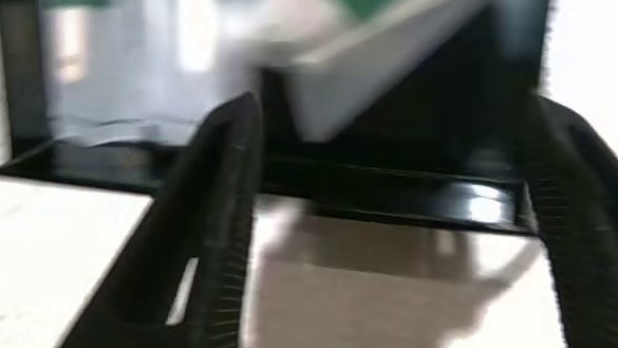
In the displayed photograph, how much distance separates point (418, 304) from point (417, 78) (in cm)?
9.5

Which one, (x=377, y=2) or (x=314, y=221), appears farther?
(x=314, y=221)

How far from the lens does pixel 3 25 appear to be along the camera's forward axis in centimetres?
29.8

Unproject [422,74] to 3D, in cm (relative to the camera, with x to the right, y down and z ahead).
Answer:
(4.5, -3.9, 26.7)

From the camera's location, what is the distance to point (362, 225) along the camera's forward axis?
28.7cm

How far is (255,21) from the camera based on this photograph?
27.5 centimetres

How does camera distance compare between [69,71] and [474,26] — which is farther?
[69,71]

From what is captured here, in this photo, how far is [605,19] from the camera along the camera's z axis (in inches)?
9.73

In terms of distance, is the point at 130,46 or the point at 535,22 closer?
the point at 535,22

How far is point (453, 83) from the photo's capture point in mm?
265

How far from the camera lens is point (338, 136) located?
281 mm

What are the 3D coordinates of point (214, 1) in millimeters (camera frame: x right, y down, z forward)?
(-37, -70, 276)

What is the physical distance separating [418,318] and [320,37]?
0.125 m

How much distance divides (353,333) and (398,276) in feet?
0.113

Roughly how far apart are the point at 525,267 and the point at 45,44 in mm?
223

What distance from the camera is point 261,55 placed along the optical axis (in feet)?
0.912

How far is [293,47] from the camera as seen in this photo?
274mm

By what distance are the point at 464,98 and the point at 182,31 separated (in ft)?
0.386

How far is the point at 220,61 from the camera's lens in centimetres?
28.3

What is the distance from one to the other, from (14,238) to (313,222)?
14.3cm

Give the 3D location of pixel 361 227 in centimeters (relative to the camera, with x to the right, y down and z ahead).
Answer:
(2.2, 2.2, 28.7)
